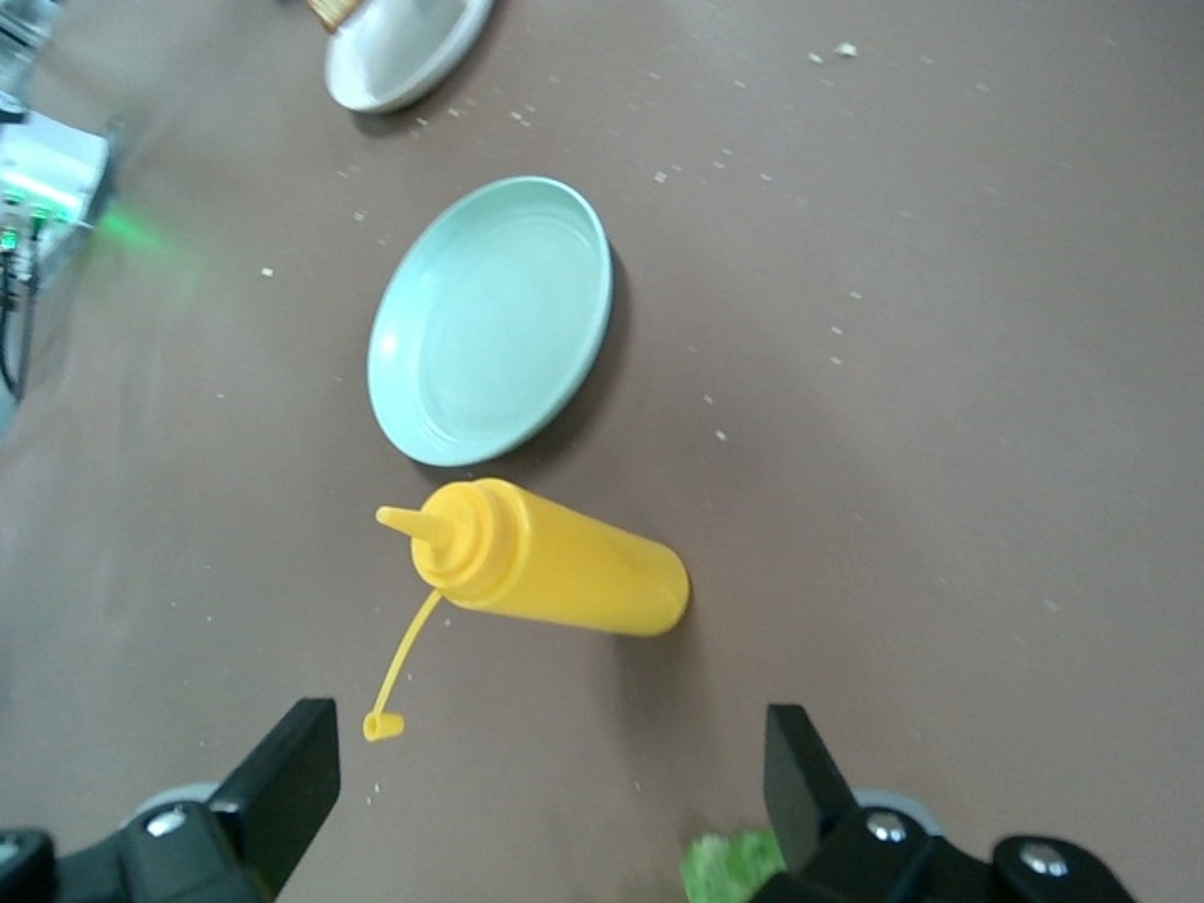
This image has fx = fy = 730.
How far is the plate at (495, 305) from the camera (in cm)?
46.2
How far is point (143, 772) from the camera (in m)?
0.57
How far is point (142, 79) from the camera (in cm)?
102.7
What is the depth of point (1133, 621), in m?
0.26
